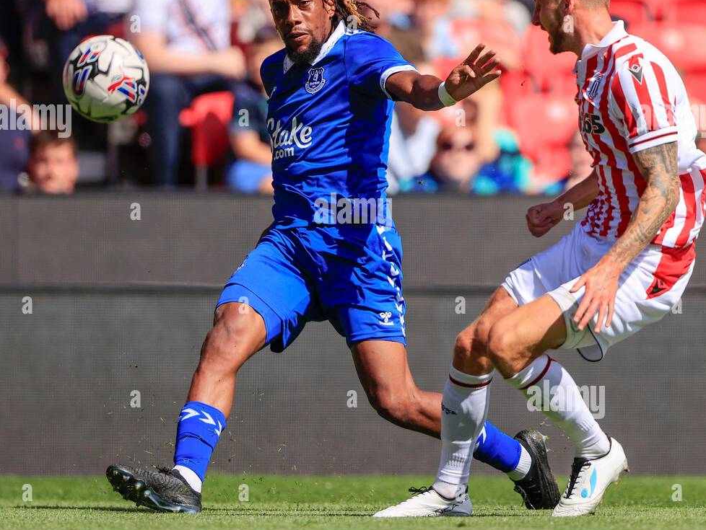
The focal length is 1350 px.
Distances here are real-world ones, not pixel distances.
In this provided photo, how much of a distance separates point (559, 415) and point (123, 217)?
405 cm

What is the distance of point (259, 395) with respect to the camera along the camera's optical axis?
8.59 metres

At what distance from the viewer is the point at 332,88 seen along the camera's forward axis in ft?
19.9

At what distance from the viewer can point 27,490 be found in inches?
310

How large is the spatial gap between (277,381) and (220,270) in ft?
2.91

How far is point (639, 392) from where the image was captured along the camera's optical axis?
28.9 ft

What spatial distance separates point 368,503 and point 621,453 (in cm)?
179

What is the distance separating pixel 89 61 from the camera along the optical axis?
7087 mm

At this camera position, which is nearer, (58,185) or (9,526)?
(9,526)

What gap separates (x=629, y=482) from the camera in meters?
8.61

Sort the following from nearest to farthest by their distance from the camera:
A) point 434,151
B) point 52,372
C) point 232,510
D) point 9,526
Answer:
point 9,526, point 232,510, point 52,372, point 434,151

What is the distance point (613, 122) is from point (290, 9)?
158 centimetres

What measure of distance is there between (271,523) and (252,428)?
11.1ft

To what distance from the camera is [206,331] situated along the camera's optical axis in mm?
8640

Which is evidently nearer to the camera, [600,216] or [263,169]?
[600,216]

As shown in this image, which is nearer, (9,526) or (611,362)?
(9,526)

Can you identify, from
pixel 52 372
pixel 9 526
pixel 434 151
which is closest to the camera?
pixel 9 526

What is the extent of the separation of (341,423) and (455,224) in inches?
61.0

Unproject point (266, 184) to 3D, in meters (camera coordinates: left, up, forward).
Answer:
(0.64, 0.59, 9.89)

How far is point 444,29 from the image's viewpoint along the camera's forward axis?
10942mm

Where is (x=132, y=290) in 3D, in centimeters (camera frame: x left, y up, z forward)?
(141, -16, 865)

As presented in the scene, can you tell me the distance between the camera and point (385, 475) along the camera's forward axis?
28.5 ft

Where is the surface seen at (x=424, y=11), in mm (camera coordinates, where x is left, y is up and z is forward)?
(-587, 2072, 11026)
